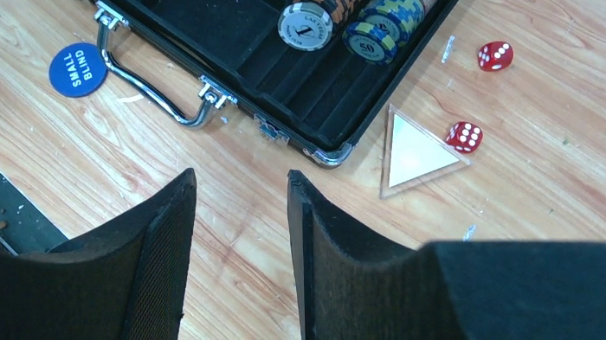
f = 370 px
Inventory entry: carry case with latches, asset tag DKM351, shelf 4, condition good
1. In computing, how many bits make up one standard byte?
One standard byte is made up of eight bits.
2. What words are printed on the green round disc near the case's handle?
The round disc is blue, not green, and it reads "SMALL BLIND".
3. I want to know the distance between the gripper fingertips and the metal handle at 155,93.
15.8 centimetres.
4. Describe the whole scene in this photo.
An open black case holding some poker chips lies on a light wood-grain surface, with a blue "SMALL BLIND" disc beside its metal handle. To the right are two red dice and a white triangular piece. Two dark gripper fingers reach in from the bottom of the view.
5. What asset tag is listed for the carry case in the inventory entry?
The carry case's asset tag is DKM351.
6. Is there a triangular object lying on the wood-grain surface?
Yes, there is.
